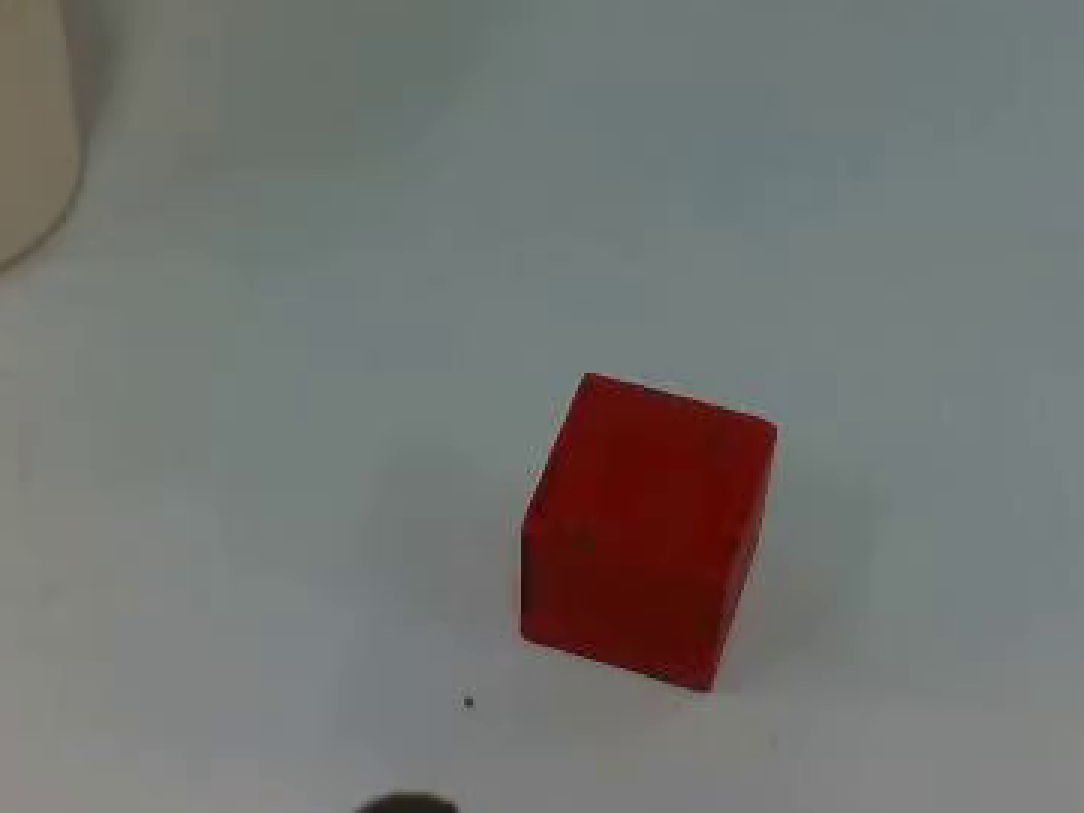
Width-wise, the red block comes in at 2.0 inches.
Seen from the camera, the red block lies at a depth of 16.2 inches.
